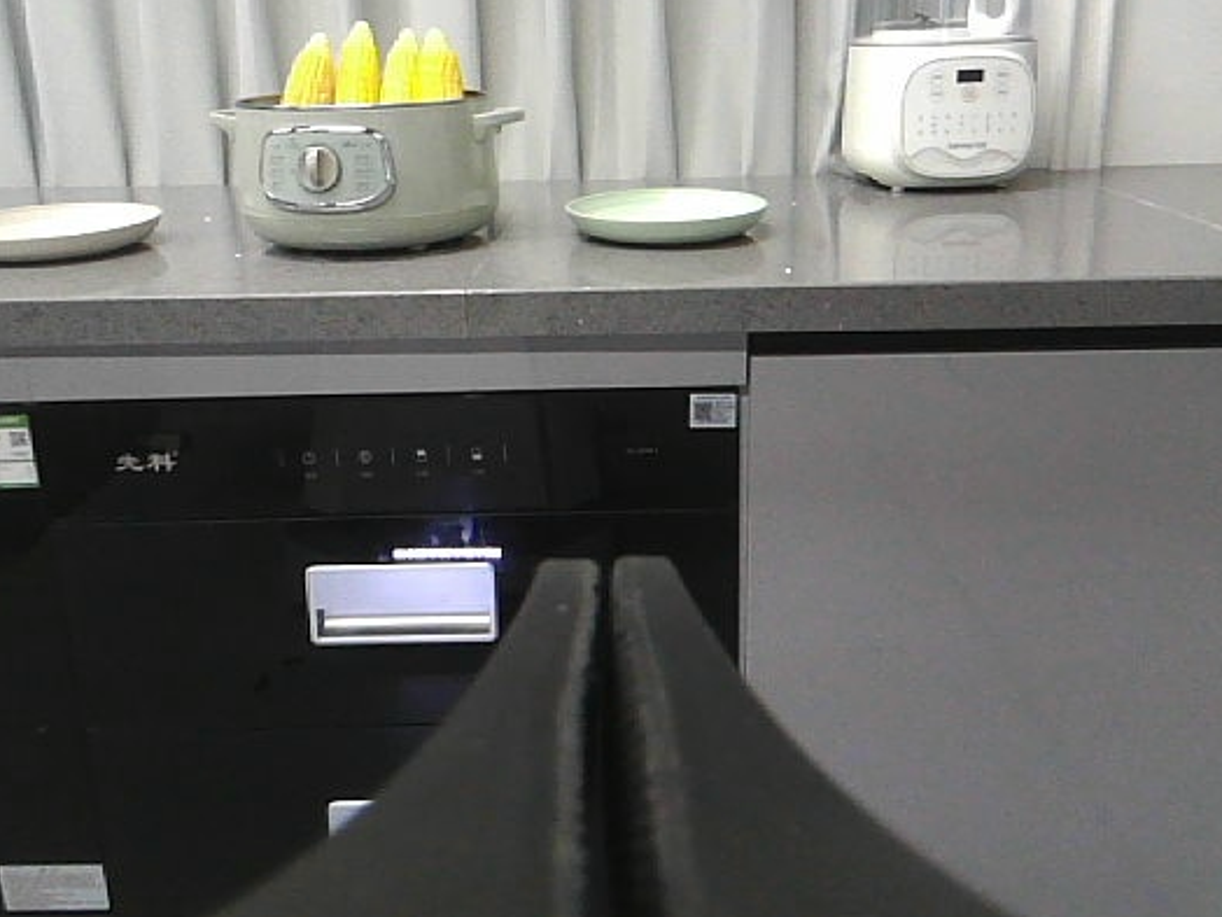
Prompt: Is the pot more than 300 mm wide, edge to edge? Answer yes or no.
Response: No.

Prompt: Tell me the actual length of the pot.
Response: 241 mm.

